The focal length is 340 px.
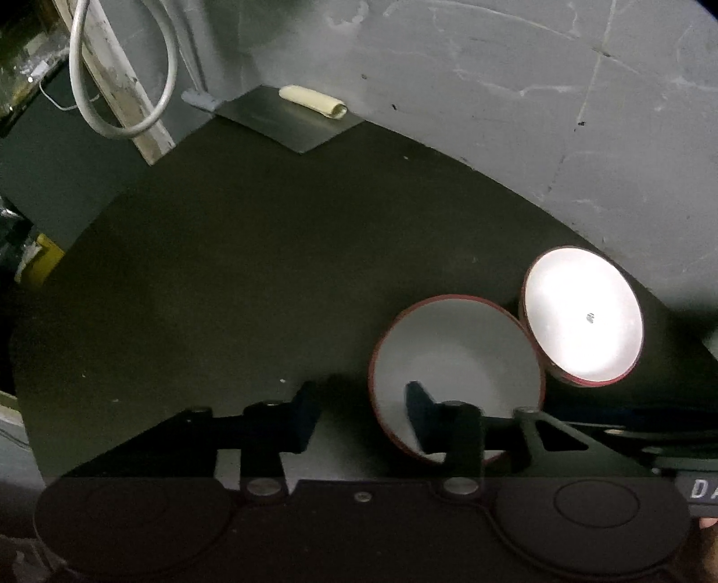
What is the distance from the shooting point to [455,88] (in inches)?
8.39

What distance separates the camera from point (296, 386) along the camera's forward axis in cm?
19.4

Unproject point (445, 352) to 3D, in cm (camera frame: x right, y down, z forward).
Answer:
(4.2, 2.4, 16.7)

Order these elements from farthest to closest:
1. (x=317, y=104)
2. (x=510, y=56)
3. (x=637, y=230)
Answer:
(x=317, y=104) → (x=637, y=230) → (x=510, y=56)

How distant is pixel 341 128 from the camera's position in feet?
0.981

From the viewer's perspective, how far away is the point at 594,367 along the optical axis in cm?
14.9

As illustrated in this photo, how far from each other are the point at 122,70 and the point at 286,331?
56.3 centimetres

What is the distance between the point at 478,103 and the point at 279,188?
6.95 inches

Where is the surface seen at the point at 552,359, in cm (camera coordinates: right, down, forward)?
(9.7, 2.8, 15.1)

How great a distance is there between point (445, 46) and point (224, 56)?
350mm

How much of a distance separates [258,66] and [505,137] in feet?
1.044

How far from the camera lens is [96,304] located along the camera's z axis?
23.8cm

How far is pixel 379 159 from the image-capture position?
27.4 cm

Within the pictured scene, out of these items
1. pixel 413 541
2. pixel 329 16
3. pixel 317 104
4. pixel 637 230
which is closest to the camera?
pixel 413 541

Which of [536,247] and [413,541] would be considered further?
[536,247]

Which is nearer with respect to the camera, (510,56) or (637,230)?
(510,56)

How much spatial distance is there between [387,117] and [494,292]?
0.197 meters

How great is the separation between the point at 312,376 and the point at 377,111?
251mm

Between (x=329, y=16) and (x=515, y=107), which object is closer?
(x=515, y=107)

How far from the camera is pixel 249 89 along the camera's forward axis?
38.8 cm

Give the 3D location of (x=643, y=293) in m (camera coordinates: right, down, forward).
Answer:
(0.221, -0.008, 0.197)

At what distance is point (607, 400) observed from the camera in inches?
6.63

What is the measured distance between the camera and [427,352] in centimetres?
16.7
